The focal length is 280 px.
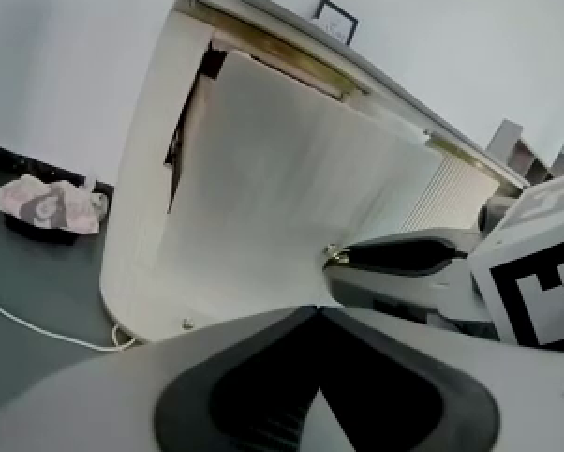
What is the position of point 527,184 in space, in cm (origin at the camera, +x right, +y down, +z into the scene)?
(75.7, -9.7, 68.1)

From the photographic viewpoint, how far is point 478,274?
0.099 meters

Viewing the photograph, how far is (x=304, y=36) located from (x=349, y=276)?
0.265 metres

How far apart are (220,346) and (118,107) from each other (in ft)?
3.128

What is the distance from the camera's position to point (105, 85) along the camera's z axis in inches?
29.52

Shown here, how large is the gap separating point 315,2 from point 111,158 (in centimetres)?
85.2

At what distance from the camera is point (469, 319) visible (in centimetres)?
11.5

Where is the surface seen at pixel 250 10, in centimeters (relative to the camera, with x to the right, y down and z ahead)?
(-4.3, -23.3, 25.7)

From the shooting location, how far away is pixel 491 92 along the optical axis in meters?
1.070

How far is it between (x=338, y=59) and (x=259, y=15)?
0.110 meters

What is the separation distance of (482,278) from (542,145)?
222.8cm

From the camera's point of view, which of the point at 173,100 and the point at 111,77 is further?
the point at 111,77

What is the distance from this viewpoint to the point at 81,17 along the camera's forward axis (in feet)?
2.012

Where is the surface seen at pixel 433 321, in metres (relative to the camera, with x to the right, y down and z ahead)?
(0.078, 0.054, 0.138)

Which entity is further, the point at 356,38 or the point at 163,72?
the point at 356,38

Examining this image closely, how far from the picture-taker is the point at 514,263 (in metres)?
0.088

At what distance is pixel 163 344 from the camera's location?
90mm

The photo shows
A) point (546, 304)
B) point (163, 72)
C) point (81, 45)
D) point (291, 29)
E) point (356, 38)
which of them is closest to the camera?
point (546, 304)

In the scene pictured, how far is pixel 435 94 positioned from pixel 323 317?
125.5 cm

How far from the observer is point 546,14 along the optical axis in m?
0.842

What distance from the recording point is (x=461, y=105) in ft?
3.538

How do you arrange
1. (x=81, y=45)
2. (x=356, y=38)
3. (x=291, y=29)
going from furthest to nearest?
(x=356, y=38) > (x=81, y=45) > (x=291, y=29)

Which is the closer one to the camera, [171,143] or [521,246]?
[521,246]
